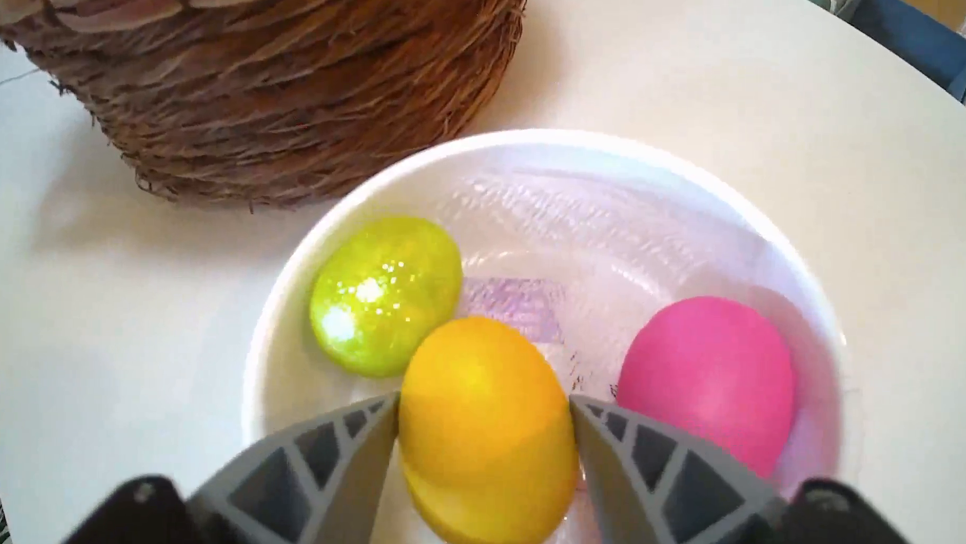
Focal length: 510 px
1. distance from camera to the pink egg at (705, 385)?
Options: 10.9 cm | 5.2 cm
10.9 cm
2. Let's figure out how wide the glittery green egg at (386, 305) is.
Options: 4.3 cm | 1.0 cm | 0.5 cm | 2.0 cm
4.3 cm
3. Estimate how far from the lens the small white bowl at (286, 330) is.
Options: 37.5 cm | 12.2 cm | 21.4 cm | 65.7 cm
12.2 cm
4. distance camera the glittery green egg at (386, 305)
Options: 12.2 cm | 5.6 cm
12.2 cm
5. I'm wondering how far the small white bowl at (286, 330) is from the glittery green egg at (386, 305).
2.5 cm
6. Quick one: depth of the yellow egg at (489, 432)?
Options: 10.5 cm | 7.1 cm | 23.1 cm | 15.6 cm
10.5 cm
